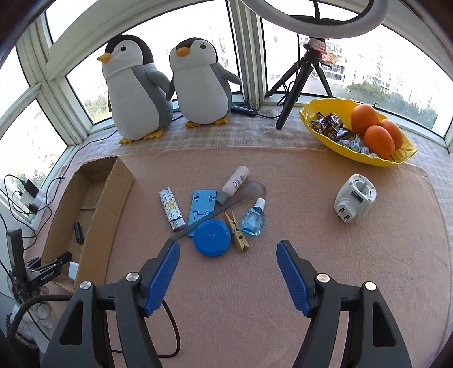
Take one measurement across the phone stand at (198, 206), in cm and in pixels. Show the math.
True span ≈ 3.7 cm
Edges: (190, 205), (213, 210)
Span in the image = sqrt((213 - 190)^2 + (210 - 205)^2) = 24 px
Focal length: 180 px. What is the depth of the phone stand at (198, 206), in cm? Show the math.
Distance from the camera = focal length * true span / span in the image = 180 * 3.7 / 24 = 27.8 cm
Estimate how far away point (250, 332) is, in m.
0.16
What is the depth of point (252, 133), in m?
0.35
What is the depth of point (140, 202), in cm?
29.5
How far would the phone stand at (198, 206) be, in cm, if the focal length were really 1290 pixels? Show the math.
Distance from the camera = focal length * true span / span in the image = 1290 * 3.7 / 24 = 198.9 cm
